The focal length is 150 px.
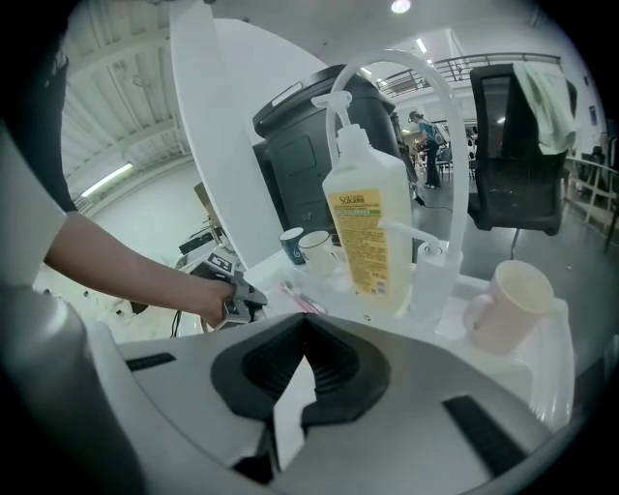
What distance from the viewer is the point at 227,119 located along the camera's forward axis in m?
0.465

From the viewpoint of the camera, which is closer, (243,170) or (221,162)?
(221,162)

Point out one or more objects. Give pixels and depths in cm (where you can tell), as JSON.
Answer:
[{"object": "toothbrush", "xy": [300, 301], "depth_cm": 35.7}, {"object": "yellow-labelled pump bottle", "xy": [368, 227], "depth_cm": 16.6}, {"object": "cream mug", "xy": [512, 305]}]

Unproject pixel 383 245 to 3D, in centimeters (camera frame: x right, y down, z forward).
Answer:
(9.0, 0.2, 16.3)

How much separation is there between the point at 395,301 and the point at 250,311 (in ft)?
0.931

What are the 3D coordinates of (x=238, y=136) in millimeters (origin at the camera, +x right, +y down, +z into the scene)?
(-299, -460, 513)

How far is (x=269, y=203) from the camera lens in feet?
2.166

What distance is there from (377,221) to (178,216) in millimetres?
3972

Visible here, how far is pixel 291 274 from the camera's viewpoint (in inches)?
16.96

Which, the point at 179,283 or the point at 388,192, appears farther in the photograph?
the point at 179,283

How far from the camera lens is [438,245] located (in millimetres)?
138

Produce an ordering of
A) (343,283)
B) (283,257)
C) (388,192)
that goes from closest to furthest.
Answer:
(388,192) < (343,283) < (283,257)

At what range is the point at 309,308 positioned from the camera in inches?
12.77

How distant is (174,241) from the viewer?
2658mm

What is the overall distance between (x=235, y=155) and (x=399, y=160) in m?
0.629

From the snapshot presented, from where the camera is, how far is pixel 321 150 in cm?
46.5

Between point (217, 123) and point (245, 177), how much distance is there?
27.1cm

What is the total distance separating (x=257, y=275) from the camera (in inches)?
17.13
